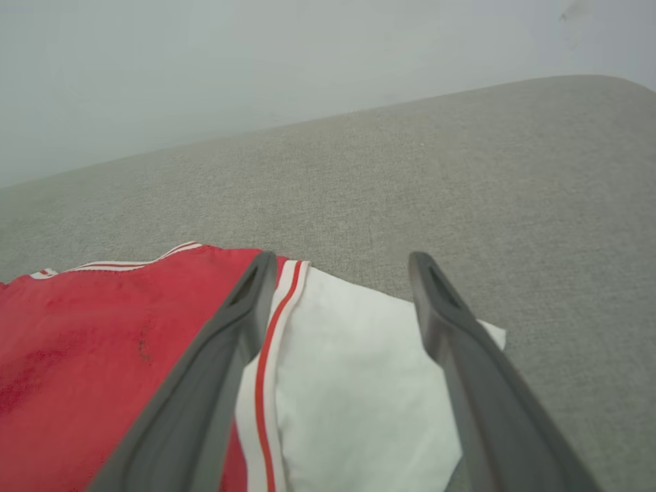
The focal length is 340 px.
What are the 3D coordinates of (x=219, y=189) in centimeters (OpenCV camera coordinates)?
(-10.3, -5.4, 31.8)

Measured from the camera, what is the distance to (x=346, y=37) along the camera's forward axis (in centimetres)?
47.9

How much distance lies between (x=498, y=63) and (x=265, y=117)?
0.380m

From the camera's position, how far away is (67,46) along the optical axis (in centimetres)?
49.1

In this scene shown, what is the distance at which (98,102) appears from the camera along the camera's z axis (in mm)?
552

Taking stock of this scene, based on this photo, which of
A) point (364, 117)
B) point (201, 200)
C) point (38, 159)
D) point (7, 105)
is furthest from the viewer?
point (38, 159)

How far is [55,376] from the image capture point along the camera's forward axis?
0.174 meters

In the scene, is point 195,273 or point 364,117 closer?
point 195,273

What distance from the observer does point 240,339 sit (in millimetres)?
79

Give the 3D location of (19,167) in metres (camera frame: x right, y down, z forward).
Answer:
(-0.603, -0.154, 0.644)

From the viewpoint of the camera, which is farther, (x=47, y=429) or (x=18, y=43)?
(x=18, y=43)

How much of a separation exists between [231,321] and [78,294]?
0.187 metres

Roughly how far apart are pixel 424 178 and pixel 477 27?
35.4cm

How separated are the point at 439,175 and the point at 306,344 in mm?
170

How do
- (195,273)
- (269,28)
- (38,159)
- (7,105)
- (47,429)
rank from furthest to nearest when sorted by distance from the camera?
1. (38,159)
2. (7,105)
3. (269,28)
4. (195,273)
5. (47,429)

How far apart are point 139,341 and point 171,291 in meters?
0.038

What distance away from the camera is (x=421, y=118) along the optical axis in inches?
13.56

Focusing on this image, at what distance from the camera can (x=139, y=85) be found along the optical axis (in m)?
0.533

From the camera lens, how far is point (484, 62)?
49.5cm

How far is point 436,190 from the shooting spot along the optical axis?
0.254 meters

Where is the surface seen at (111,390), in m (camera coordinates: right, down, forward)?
(-0.108, 0.072, 0.166)

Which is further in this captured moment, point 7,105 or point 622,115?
point 7,105

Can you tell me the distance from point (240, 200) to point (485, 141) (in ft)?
0.732
